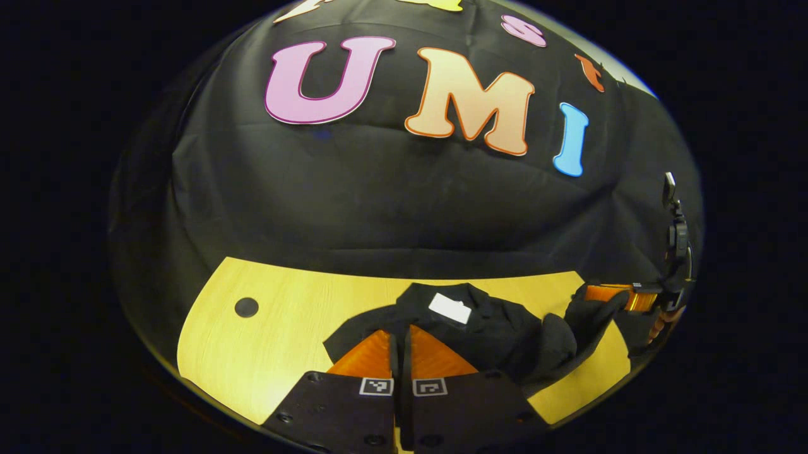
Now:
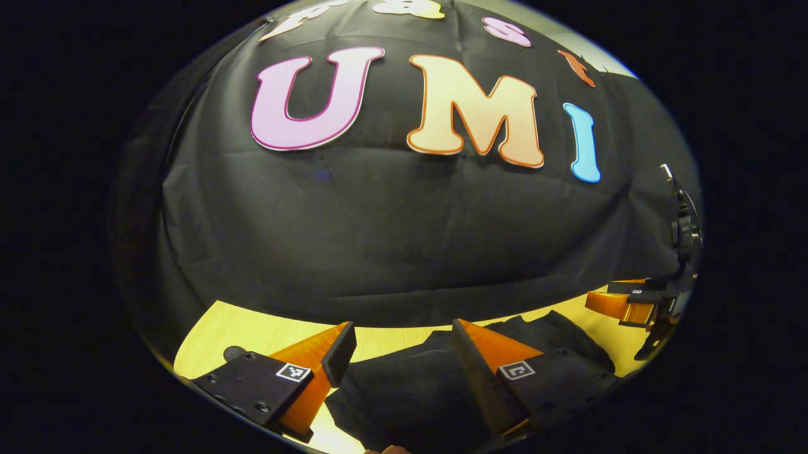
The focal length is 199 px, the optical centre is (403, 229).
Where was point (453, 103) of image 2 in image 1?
[450, 94]
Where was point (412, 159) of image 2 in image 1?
[407, 139]
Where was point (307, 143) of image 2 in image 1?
[317, 119]
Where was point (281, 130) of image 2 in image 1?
[294, 106]
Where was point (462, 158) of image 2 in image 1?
[451, 141]
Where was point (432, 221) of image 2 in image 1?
[418, 190]
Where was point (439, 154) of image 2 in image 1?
[430, 136]
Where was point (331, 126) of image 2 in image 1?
[340, 106]
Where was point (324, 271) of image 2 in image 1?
[324, 227]
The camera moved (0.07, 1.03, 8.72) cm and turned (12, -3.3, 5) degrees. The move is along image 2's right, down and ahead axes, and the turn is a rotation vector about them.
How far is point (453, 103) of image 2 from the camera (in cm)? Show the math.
Same point in image 1: (450, 94)
Lens distortion: too large to triangulate
Estimated depth ≈ 32.7 cm
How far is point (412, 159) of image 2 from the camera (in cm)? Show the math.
Same point in image 1: (407, 139)
Lens distortion: too large to triangulate
Estimated depth ≈ 36.3 cm
